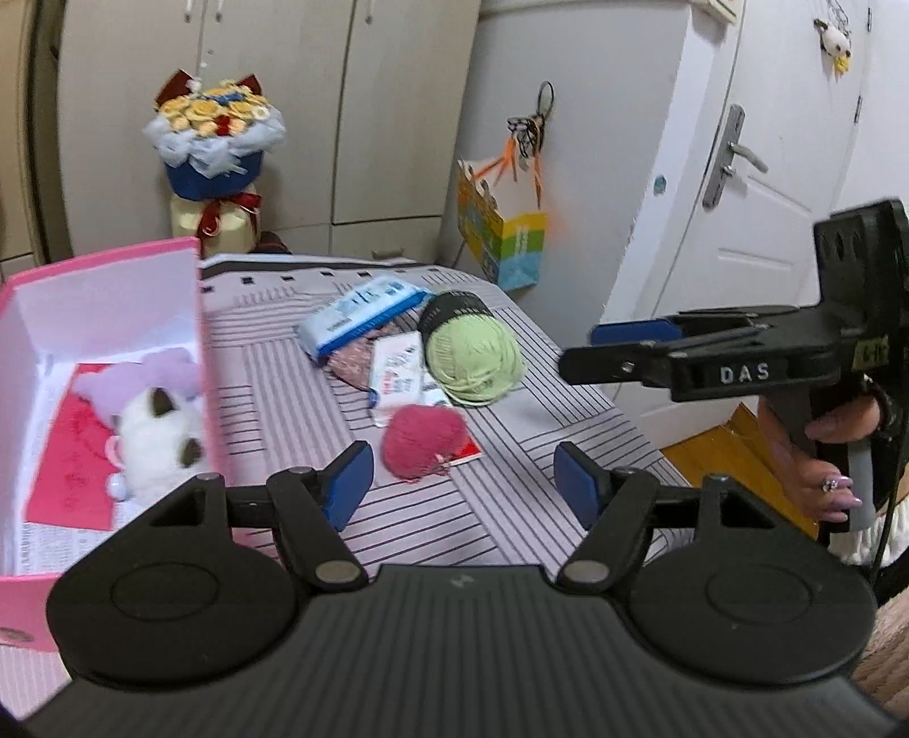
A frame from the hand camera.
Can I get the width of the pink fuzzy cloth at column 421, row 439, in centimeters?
6.1 cm, roughly.
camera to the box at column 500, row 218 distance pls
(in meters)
I'd estimate 0.782 m.
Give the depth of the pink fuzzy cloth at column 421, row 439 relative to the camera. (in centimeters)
29.0 cm.
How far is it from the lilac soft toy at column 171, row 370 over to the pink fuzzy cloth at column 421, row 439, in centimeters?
Roughly 21.4 cm in a straight line.
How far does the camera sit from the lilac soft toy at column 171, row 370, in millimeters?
Depth: 291 mm.
